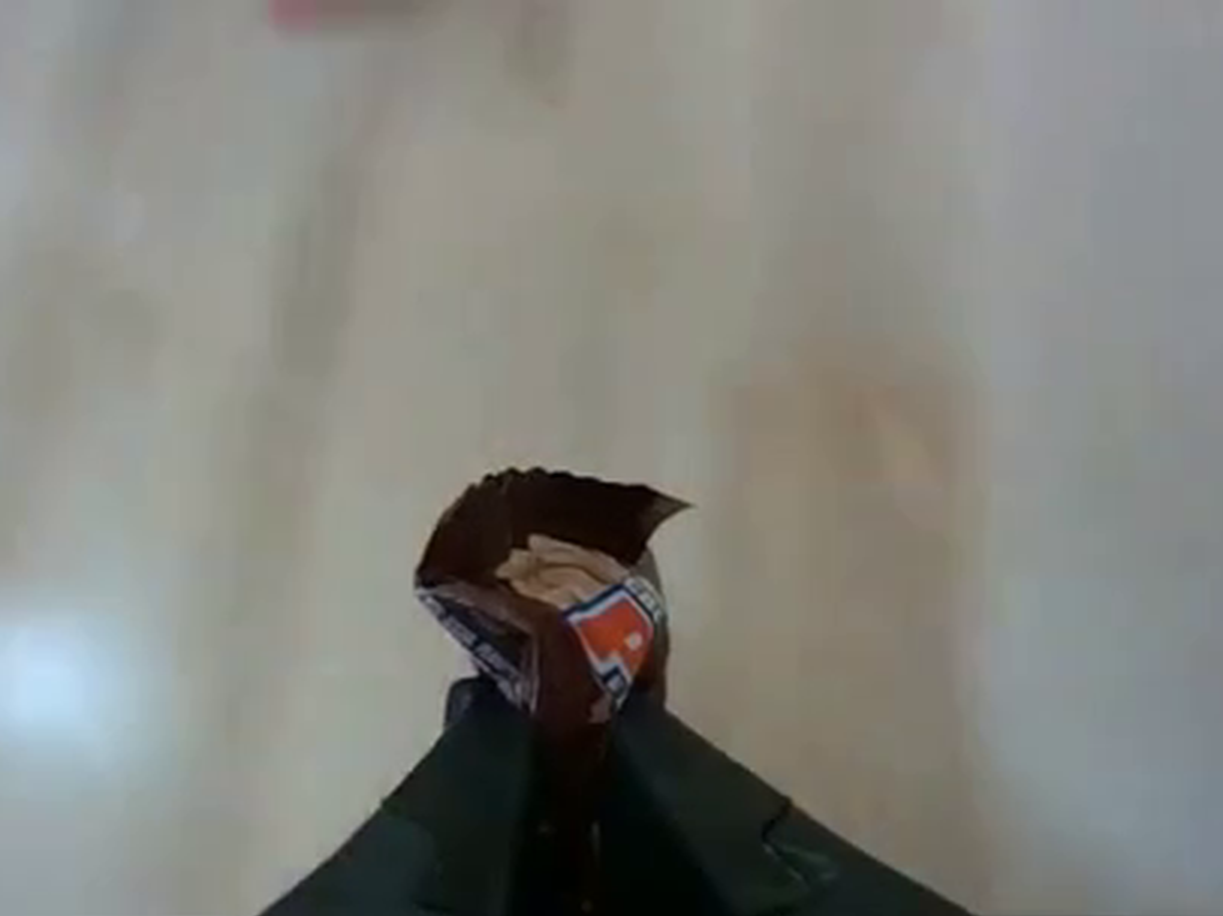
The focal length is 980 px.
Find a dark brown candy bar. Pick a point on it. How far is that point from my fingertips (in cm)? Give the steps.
Where the fingertips would meet: pixel (559, 722), depth ≈ 11.0 cm
Dark brown candy bar: pixel (537, 586), depth ≈ 10.5 cm
Ahead = object depth - fingertip depth = 10.5 - 11.0 = -0.5 cm
Right of the fingertips ≈ -0.3 cm
Down from the fingertips ≈ -1.5 cm
Distance = sqrt(ahead^2 + right^2 + down^2) = sqrt((-0.5)^2 + (-0.3)^2 + (-1.5)^2) = 1.6 cm
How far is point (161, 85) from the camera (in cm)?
29.0
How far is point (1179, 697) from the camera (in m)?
0.140
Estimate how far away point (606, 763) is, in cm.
8.7
